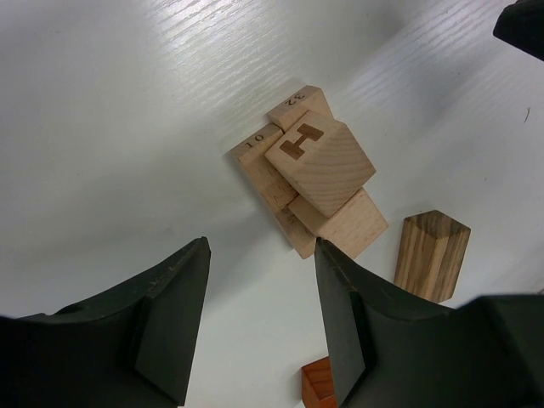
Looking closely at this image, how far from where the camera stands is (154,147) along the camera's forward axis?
0.478 feet

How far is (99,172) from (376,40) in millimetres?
145

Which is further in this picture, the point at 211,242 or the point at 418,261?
the point at 418,261

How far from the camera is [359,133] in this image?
0.18 meters

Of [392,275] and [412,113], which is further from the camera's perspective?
[392,275]

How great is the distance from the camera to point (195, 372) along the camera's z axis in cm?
21.4

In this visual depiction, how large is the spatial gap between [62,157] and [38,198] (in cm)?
2.0

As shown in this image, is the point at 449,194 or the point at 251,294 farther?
the point at 449,194

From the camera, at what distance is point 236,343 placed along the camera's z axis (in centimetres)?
21.7

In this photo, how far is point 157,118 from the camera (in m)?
0.14

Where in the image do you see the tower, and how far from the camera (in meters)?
(316, 174), 0.132 meters

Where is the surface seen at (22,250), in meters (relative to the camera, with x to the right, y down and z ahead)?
(-0.109, 0.020, 0.142)

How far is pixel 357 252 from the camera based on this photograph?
0.522ft

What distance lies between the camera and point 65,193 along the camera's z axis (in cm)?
14.0

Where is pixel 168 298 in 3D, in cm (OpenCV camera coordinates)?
(-3.0, 2.6, 9.2)

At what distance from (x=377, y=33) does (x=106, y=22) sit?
121 millimetres

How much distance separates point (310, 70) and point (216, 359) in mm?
183

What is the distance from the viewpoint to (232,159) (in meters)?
0.16
